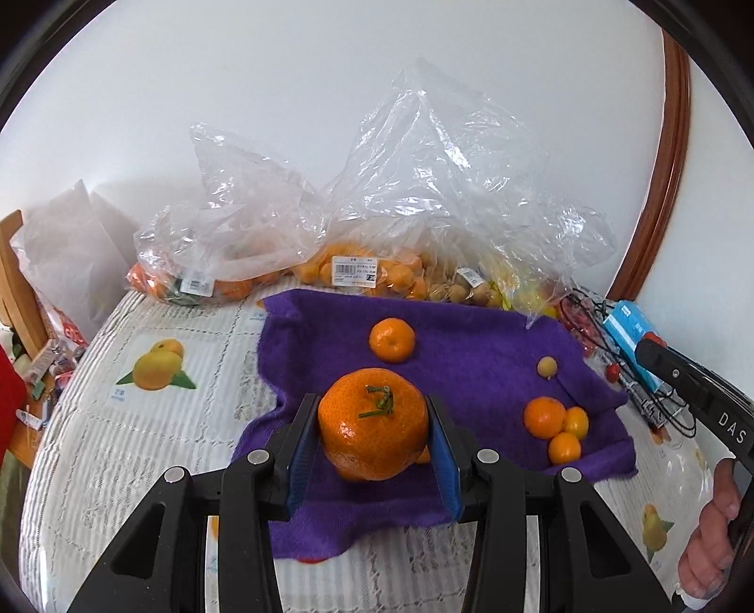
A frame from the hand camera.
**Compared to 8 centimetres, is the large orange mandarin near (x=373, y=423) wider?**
No.

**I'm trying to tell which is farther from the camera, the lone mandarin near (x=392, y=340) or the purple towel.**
The purple towel.

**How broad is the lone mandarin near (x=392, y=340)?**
4.0 centimetres.

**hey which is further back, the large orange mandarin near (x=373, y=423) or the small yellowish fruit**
The small yellowish fruit.

